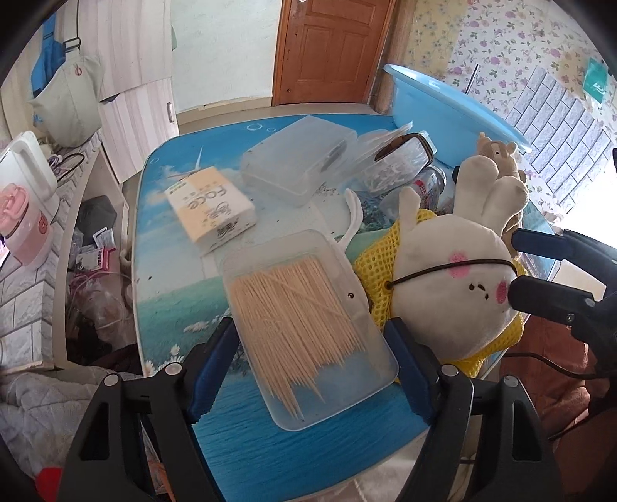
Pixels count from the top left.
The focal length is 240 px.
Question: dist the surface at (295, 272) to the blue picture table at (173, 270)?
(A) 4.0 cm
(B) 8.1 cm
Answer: B

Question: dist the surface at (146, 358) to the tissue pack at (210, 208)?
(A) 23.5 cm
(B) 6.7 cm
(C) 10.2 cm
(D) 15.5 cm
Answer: C

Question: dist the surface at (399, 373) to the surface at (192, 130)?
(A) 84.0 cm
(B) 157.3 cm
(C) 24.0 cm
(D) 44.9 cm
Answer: B

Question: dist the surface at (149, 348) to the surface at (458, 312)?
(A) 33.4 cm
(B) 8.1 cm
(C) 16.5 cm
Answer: C

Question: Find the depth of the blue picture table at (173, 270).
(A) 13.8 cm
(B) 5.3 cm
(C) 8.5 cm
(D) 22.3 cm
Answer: A

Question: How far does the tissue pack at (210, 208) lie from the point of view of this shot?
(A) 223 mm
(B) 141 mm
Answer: B

